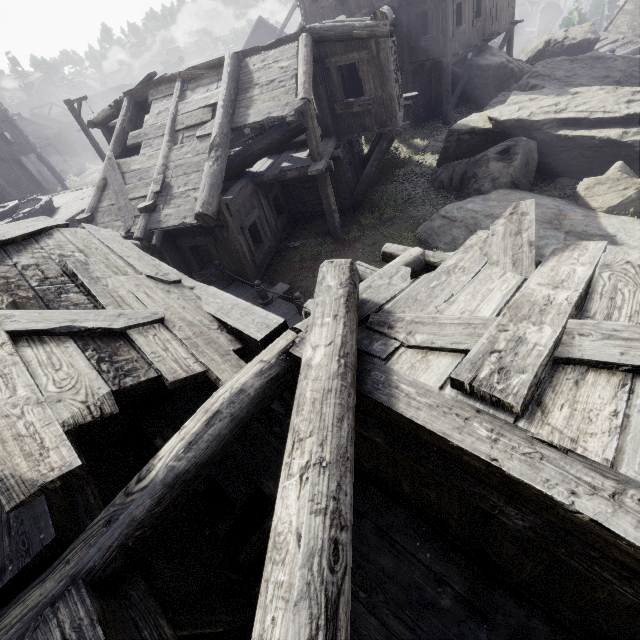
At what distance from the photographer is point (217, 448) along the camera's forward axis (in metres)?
2.62

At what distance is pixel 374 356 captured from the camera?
2.76m

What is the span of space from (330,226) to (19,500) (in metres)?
10.6

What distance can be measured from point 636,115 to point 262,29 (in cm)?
4426

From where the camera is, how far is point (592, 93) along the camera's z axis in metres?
10.9

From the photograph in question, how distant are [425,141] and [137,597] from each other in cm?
2002

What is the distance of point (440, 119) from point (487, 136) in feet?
31.3

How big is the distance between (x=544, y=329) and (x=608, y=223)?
807cm

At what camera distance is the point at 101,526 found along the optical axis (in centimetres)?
222

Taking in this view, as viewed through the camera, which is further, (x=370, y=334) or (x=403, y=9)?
(x=403, y=9)

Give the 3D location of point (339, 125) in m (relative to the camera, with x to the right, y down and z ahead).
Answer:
(0.68, -6.81, 11.20)

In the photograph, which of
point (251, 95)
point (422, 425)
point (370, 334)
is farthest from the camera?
point (251, 95)

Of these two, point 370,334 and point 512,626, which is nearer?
point 370,334

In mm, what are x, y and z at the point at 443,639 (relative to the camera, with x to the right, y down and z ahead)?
(1346, 3483, 3488)

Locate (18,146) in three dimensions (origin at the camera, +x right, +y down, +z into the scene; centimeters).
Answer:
(-2738, -1576, 2906)

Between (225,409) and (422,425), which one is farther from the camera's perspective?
(225,409)

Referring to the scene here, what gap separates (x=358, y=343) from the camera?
291 cm

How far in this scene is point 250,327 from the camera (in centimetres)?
349

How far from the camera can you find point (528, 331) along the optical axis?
2.60m

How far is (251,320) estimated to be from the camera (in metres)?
3.60

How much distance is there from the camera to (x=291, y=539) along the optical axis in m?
1.59

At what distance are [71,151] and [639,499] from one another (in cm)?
6622

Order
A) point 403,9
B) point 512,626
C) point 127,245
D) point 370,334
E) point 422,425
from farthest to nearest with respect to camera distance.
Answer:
point 403,9
point 127,245
point 512,626
point 370,334
point 422,425
